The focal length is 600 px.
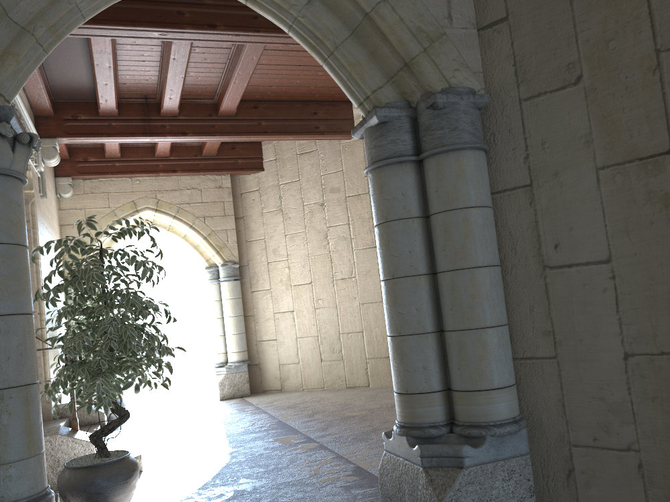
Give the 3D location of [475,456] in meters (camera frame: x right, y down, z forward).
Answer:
(0.52, 0.76, 2.16)

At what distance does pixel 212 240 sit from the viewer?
7792 millimetres

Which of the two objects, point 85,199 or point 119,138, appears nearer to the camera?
point 119,138

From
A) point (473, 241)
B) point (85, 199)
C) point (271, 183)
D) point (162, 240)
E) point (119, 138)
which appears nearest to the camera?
point (473, 241)

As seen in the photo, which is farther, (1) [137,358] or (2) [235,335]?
(2) [235,335]

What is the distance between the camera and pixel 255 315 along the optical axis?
7.97 m

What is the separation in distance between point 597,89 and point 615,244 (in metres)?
0.57

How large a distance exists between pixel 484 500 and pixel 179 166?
6381 millimetres

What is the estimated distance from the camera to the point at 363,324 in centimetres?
729

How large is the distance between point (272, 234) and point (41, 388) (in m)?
3.58

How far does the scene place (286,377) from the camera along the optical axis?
7718 mm

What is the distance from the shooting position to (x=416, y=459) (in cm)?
226

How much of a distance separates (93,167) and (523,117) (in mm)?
6181

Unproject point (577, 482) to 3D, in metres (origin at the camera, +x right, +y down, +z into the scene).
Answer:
(0.92, 0.88, 2.22)

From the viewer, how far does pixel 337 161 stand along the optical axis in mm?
7546

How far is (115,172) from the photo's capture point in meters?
7.39

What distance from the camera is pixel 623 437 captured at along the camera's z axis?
6.95 ft

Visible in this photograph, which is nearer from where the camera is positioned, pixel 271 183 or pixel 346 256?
pixel 346 256

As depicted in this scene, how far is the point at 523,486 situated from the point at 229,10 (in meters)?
3.50

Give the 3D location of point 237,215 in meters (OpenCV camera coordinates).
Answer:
(-1.33, -0.48, 8.16)

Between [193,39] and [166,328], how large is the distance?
5945mm

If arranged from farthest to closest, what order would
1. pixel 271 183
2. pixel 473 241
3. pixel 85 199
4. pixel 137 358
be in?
1. pixel 271 183
2. pixel 85 199
3. pixel 137 358
4. pixel 473 241

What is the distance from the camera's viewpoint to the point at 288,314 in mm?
7752
